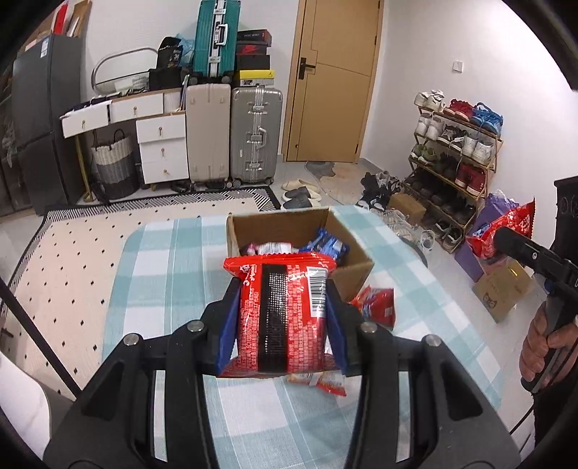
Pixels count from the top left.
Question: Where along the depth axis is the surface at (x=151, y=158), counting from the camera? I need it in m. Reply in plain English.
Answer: I'd say 1.6 metres.

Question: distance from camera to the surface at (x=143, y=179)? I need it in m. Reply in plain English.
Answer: Close to 1.8 metres.

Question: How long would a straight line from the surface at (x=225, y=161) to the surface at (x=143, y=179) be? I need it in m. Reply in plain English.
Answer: It's about 0.8 metres.

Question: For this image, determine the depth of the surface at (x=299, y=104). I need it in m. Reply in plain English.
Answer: Estimated at 2.5 metres.

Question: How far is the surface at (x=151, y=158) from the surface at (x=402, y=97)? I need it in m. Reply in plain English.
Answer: roughly 3.0 metres

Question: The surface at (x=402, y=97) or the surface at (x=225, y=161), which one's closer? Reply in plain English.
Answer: It's the surface at (x=225, y=161).

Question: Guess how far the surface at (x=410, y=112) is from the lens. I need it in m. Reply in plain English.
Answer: Roughly 2.2 metres.

